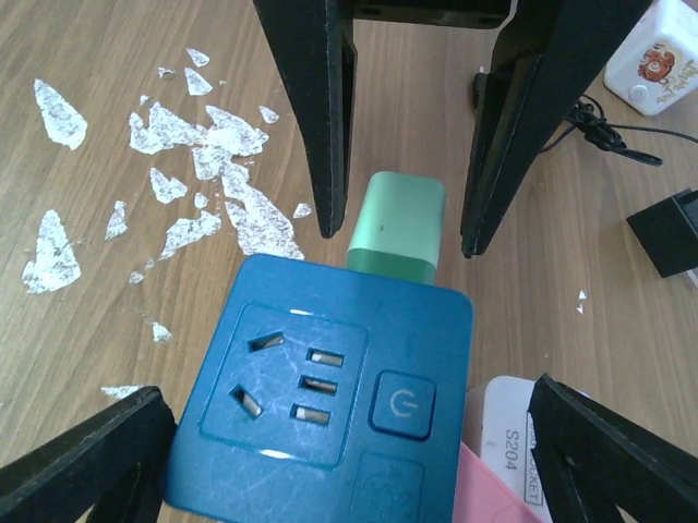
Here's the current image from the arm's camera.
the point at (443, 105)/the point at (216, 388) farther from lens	The point at (443, 105).
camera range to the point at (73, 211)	171mm.
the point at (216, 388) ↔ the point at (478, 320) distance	162mm.
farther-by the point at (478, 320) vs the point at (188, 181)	30mm.
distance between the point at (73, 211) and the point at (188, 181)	47mm.
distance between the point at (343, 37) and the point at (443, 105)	179mm.
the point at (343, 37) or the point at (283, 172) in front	The point at (343, 37).
